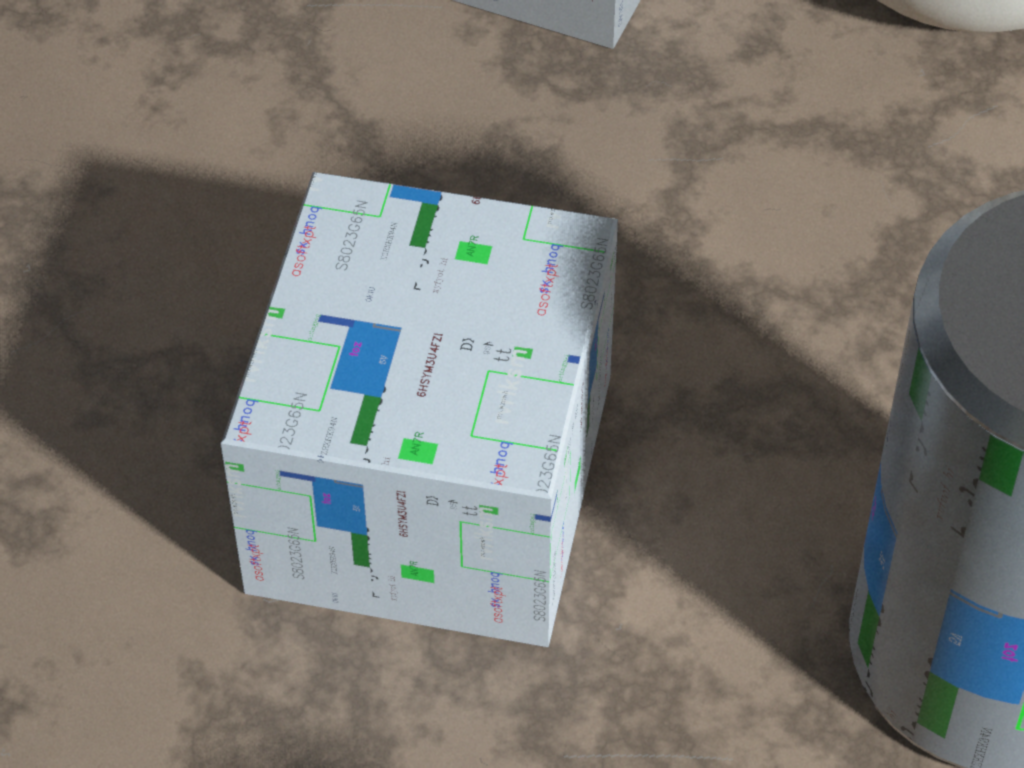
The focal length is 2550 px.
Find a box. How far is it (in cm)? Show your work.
Location: (423, 407)
Edges: (379, 616), (453, 194)
Size in the image = sqrt((453 - 379)^2 + (616 - 194)^2) = 428 px
Physical size: about 9.5 cm
Depth = focal length * physical size / size in the image = 2550 * 9.5 / 428 = 56.6 cm
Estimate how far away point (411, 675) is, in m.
0.56
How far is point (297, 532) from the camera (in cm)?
54.5
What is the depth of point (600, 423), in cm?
59.9
